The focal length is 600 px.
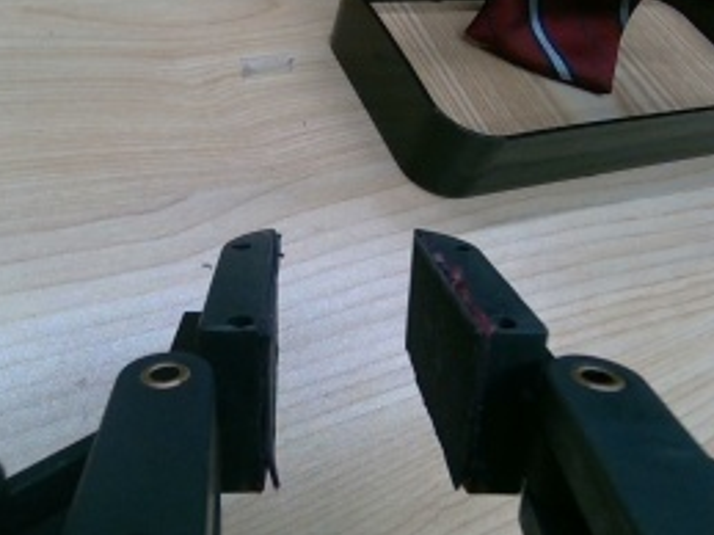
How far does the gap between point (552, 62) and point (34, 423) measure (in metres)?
0.223

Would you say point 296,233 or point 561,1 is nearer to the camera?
point 296,233

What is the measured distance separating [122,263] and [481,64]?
163 millimetres

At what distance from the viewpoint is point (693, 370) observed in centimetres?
20.1

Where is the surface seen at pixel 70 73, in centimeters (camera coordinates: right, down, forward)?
(-9.7, -6.6, 19.0)

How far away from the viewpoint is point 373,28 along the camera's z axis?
0.206 metres

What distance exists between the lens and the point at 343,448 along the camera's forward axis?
152 mm

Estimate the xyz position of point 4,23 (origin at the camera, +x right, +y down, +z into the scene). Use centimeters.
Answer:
(-12.3, -8.5, 19.3)

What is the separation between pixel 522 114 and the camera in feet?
0.766

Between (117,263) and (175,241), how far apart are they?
18 mm

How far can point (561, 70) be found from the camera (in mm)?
246

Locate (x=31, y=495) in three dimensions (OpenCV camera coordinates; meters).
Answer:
(-0.033, 0.023, 0.058)

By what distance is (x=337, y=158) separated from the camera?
0.674 feet

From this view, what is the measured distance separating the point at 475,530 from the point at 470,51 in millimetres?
180

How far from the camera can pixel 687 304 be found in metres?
0.217

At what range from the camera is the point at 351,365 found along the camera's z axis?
0.540 feet

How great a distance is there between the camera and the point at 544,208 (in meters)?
0.222

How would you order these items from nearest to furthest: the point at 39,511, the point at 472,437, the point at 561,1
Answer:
1. the point at 39,511
2. the point at 472,437
3. the point at 561,1

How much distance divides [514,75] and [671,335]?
0.369ft

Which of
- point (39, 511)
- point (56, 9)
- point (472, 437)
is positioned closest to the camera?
point (39, 511)

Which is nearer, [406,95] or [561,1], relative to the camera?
[406,95]

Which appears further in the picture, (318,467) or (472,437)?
(318,467)

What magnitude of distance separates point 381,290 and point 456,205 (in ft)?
0.157
